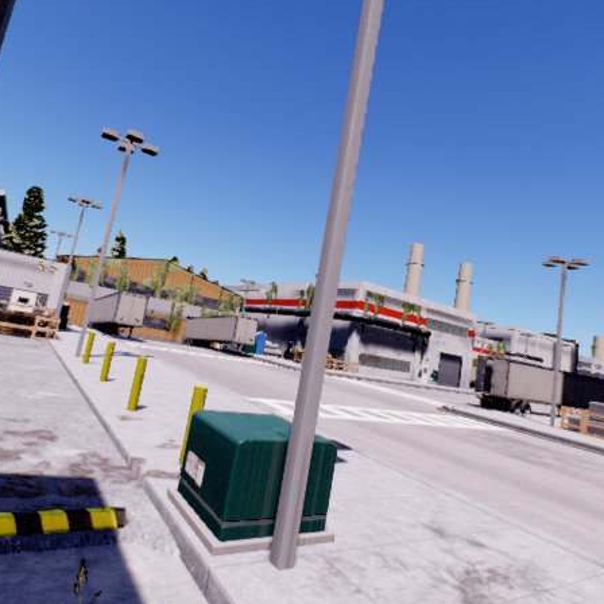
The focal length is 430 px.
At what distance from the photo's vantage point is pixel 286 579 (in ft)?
13.6

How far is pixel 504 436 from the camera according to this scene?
19727mm

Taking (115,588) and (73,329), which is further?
(73,329)

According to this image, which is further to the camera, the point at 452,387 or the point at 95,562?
the point at 452,387

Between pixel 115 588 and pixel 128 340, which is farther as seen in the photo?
pixel 128 340

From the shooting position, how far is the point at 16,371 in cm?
1303

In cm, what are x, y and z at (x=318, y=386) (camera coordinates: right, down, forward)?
(17, 85, 450)

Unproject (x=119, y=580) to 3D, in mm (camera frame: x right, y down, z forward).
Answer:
(-1660, 2509, 4047)

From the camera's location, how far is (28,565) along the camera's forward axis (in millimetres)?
4006

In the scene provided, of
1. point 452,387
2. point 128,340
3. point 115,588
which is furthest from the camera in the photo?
point 452,387

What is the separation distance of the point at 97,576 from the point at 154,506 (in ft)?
4.79

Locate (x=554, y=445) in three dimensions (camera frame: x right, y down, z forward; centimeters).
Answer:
(1106, 623, 1959)

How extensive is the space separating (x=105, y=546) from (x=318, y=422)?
33.8 ft

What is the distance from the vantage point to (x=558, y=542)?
6.41 m

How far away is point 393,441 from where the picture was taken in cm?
1350

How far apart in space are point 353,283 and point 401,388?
16624 millimetres

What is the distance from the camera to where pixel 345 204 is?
467cm

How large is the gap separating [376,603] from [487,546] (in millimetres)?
2537

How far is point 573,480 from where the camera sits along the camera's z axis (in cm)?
1258

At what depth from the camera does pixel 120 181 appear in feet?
62.0

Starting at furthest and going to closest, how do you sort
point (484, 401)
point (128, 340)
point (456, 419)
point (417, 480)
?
point (128, 340), point (484, 401), point (456, 419), point (417, 480)

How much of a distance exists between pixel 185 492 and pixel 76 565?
137cm

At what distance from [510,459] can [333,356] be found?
4043 cm
